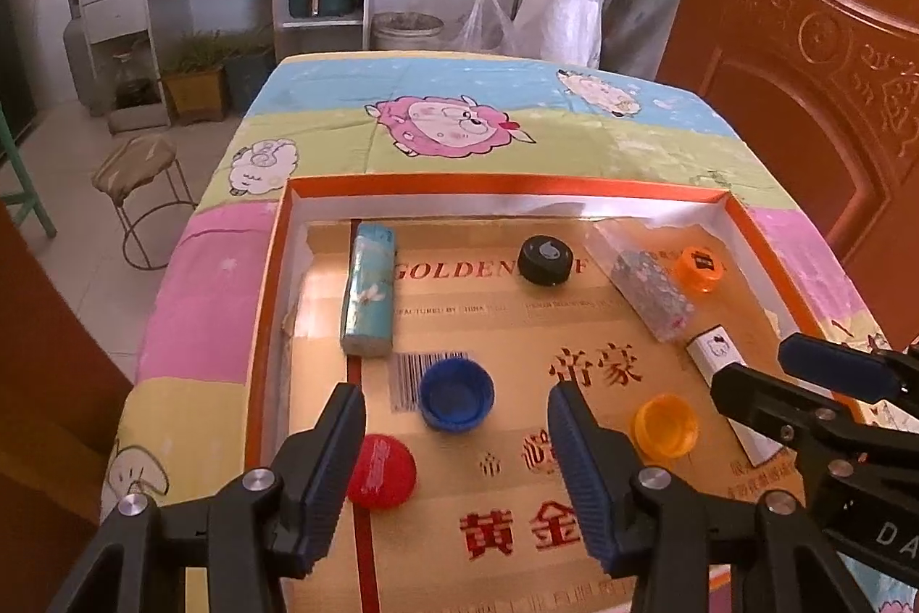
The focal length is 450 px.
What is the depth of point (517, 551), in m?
0.148
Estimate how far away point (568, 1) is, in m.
1.121
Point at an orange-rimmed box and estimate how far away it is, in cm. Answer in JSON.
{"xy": [465, 574], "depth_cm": 14.0}
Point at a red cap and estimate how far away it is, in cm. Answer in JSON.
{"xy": [385, 468], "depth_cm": 15.0}
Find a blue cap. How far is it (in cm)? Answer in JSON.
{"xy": [457, 393], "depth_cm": 17.6}
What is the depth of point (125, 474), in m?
0.136
